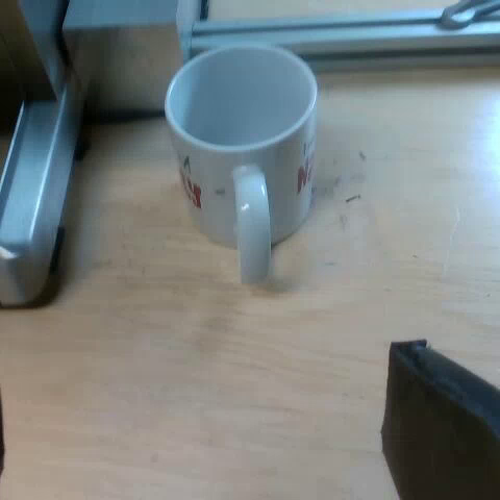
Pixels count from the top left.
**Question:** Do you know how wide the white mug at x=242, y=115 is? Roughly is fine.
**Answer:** 78 mm

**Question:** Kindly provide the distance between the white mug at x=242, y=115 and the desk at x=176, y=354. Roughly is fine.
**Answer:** 156 mm

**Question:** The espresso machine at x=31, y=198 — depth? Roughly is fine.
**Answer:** 383 mm

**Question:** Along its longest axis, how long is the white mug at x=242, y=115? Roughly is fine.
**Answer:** 119 mm

